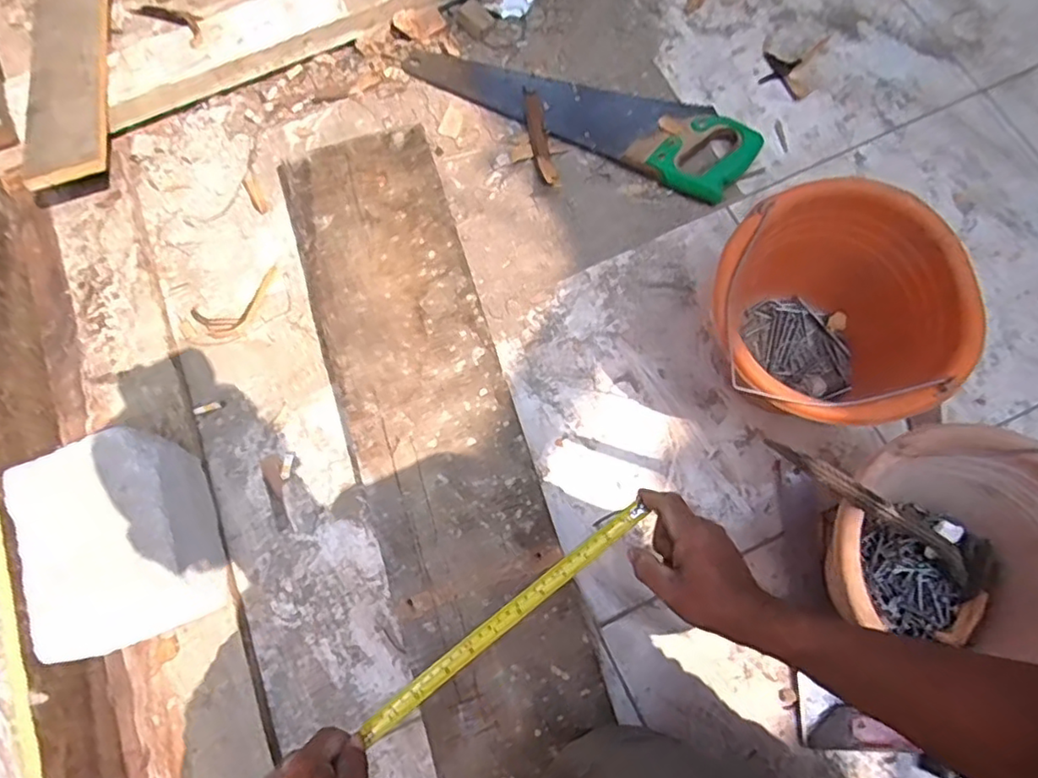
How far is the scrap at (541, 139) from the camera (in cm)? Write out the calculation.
Edge pixels: (528, 91), (550, 186)
Physical size ≈ 13.2 cm
Size in the image = √((550 − 528)² + (186 − 91)²) = 98 px
Focal length ≈ 610 px
Distance = focal length × physical size / size in the image = 610 × 13.2 / 98 = 82.2 cm
